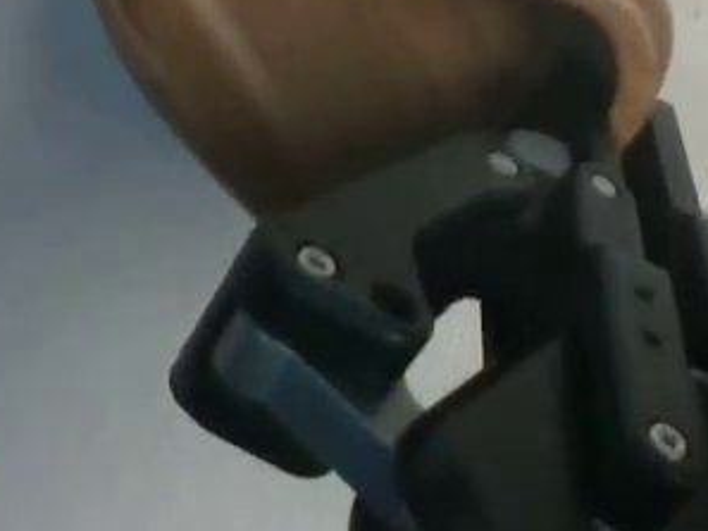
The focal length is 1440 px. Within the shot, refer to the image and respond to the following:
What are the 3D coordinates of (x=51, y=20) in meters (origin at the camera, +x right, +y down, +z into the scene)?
(-0.056, -0.045, 0.274)

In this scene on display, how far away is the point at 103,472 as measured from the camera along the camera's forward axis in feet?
1.146

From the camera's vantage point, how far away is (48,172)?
11.57 inches

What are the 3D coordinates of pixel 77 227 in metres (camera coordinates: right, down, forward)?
(-0.058, -0.008, 0.304)

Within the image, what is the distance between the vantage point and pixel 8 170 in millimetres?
290

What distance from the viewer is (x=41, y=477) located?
0.343m

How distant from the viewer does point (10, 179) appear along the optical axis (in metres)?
0.291

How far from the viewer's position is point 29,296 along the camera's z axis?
1.018 ft

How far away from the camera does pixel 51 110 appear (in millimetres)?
286

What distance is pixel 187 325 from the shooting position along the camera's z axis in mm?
330

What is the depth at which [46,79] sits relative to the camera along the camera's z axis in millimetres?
281

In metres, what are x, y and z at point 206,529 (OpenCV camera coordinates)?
(-0.039, 0.069, 0.375)
